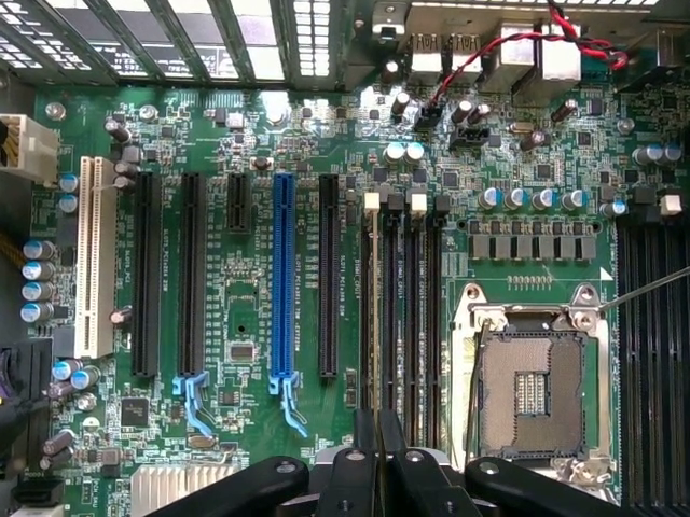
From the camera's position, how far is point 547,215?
20.4 centimetres

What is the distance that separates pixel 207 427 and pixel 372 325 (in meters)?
0.085

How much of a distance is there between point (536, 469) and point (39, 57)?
28.4 cm

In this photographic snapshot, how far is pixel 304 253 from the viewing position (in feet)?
0.651

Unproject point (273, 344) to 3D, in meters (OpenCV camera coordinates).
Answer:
(-0.032, 0.036, 0.189)

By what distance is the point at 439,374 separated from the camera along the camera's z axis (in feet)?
0.646

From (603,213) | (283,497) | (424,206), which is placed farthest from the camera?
(603,213)

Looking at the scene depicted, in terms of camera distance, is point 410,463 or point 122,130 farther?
point 122,130

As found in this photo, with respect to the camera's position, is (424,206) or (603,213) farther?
(603,213)

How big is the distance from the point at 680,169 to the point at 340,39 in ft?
0.591

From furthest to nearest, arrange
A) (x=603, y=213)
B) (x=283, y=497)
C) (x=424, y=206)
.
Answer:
(x=603, y=213) → (x=424, y=206) → (x=283, y=497)

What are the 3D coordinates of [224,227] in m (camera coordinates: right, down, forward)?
(-0.056, -0.017, 0.197)

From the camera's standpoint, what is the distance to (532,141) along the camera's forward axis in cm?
19.7

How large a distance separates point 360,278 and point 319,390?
5.5cm

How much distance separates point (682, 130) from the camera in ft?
0.689

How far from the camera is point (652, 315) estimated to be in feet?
0.666

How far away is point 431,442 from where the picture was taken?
195mm

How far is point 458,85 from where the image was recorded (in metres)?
0.202

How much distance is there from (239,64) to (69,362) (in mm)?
150

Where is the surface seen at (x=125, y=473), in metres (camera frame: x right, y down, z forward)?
(-0.099, 0.095, 0.190)

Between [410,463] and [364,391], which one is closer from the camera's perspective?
[410,463]

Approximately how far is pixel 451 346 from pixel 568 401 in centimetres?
6.3

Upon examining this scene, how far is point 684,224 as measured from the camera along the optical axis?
19.3cm
